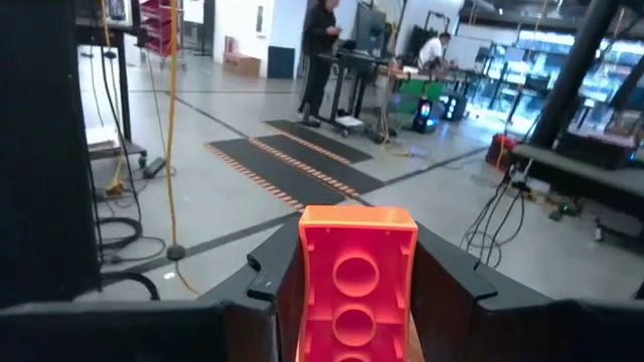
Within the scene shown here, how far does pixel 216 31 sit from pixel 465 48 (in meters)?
4.048

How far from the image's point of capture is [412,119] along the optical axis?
457.6 cm

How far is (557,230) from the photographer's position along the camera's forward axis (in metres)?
2.576

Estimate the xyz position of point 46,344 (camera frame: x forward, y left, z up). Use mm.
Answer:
(37, 32, -18)

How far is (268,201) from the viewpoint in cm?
222.0

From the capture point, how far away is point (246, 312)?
4.8cm

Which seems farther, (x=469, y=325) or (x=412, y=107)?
(x=412, y=107)

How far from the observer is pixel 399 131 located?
439.2 cm

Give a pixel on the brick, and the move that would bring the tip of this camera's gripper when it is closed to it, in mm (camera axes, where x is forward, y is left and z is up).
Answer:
(354, 292), offset (-23, 2, -10)

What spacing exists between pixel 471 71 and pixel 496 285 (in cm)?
530.5

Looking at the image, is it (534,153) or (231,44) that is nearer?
(534,153)

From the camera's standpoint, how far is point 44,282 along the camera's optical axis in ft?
3.629

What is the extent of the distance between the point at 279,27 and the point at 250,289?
605.3cm

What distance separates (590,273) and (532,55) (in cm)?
344.9

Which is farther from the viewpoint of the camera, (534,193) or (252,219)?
(534,193)

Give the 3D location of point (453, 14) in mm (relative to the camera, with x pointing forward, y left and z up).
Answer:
(4601, -1828, 2417)

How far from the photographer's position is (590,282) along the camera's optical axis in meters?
2.013

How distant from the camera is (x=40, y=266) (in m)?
1.076
